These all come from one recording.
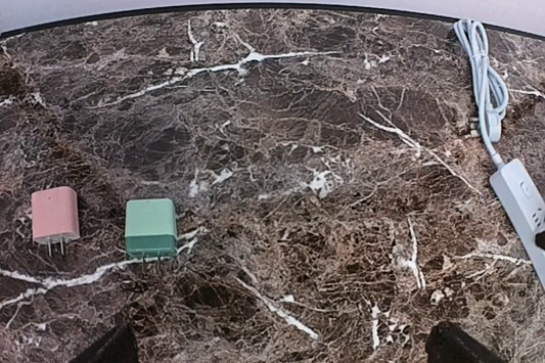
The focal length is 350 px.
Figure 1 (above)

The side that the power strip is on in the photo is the right.
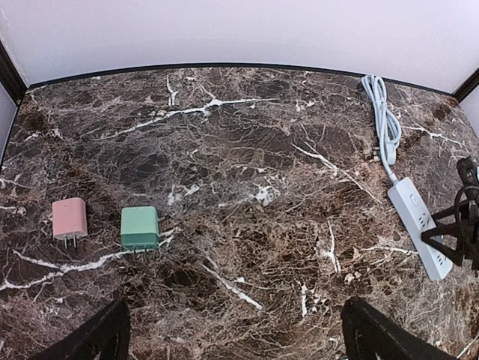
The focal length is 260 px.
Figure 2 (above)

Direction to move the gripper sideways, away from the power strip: left.
